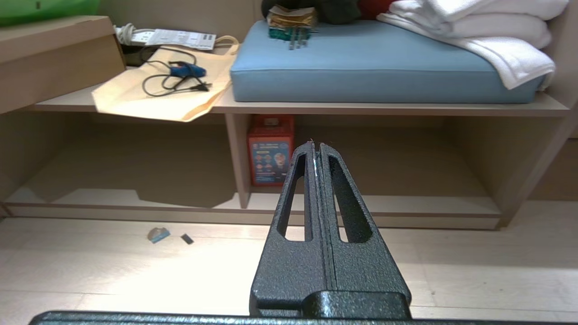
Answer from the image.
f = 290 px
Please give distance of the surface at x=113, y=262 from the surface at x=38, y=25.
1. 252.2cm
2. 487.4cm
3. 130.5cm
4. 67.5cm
4
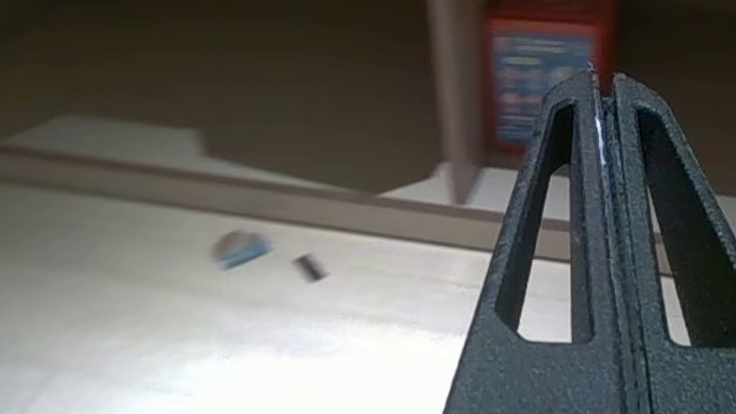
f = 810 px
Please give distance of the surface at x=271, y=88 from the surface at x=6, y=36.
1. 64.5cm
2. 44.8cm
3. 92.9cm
2
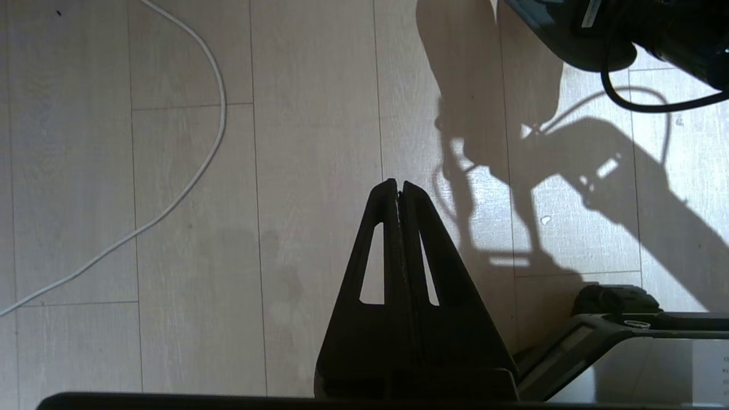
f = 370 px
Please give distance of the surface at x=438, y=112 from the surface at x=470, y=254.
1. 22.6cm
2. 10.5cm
1
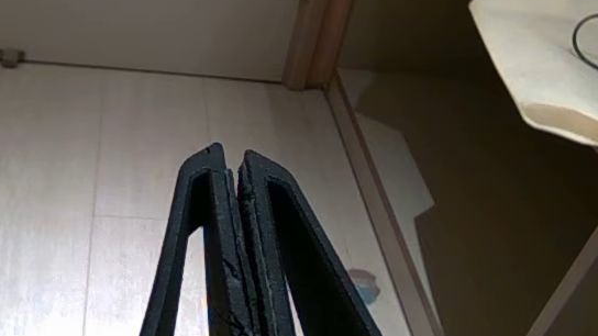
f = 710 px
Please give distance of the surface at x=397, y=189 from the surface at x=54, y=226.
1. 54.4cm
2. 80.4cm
1
